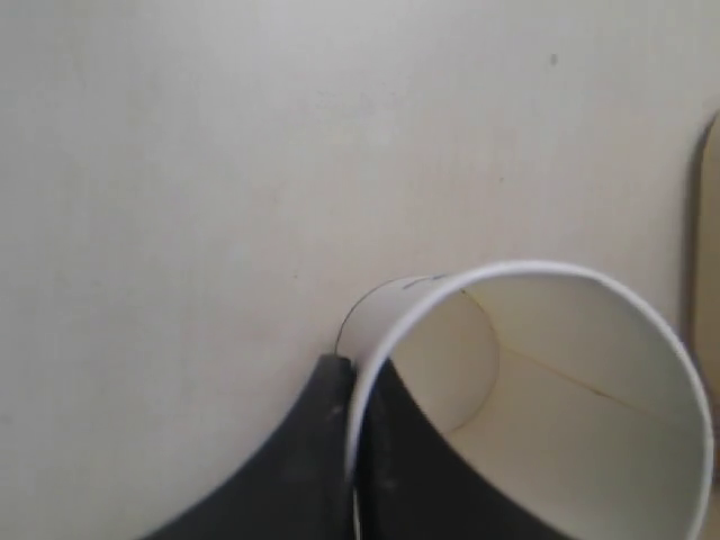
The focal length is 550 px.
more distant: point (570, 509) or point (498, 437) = point (498, 437)
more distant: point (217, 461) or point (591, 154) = point (591, 154)
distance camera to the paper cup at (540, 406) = 7 inches
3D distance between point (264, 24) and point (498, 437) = 6 inches
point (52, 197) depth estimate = 7 inches
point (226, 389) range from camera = 7 inches
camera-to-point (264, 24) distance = 7 inches
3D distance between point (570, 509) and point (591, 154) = 6 inches
